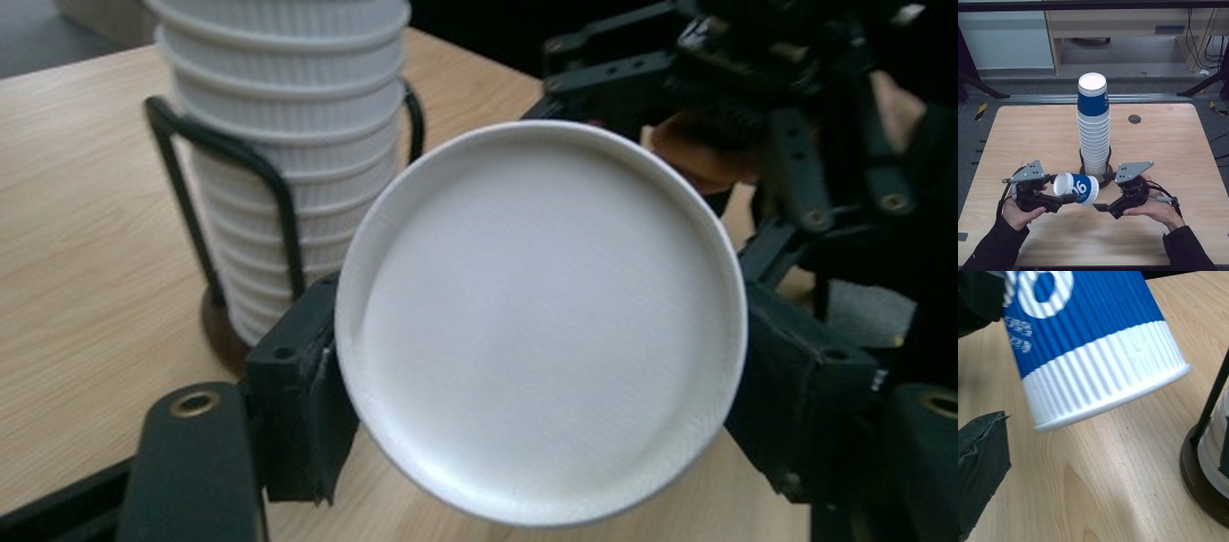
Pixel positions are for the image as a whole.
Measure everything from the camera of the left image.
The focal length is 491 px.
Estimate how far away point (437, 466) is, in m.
0.072
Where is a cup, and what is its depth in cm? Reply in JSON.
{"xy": [543, 324], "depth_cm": 7.3}
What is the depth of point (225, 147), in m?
0.151
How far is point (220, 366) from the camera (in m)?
0.235
